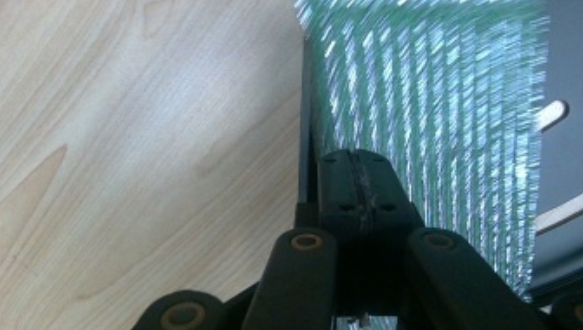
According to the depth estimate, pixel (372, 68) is 12.9 centimeters from the camera.
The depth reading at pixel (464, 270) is 6.3 centimeters.
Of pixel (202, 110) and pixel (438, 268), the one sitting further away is pixel (202, 110).
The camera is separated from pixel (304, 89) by 13.4 centimeters.
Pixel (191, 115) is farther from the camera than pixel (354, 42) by 4.2 centimeters.
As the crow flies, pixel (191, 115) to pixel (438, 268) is 13.2 centimeters.
